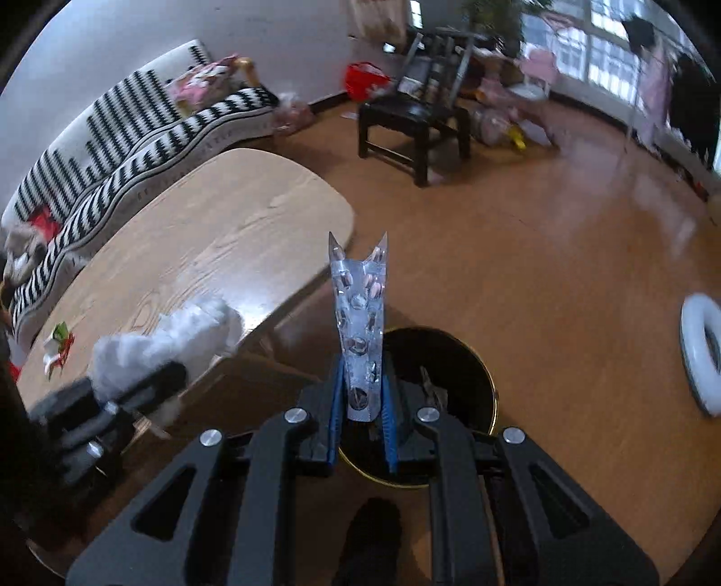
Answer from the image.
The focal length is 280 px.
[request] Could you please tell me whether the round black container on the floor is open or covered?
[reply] The round black container is open at the top.
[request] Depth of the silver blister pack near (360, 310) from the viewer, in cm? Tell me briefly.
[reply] Its depth is about 11.4 cm.
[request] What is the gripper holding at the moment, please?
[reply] The gripper is holding a silver blister pack.
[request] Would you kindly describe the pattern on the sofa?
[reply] The sofa has a black-and-white pattern of jagged stripes.
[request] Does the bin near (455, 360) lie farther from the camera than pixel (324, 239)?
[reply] Yes
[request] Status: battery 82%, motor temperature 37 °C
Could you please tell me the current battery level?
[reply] The battery level is 82%.
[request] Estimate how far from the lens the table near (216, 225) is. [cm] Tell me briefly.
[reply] The table near (216, 225) sits about 34.8 cm away.
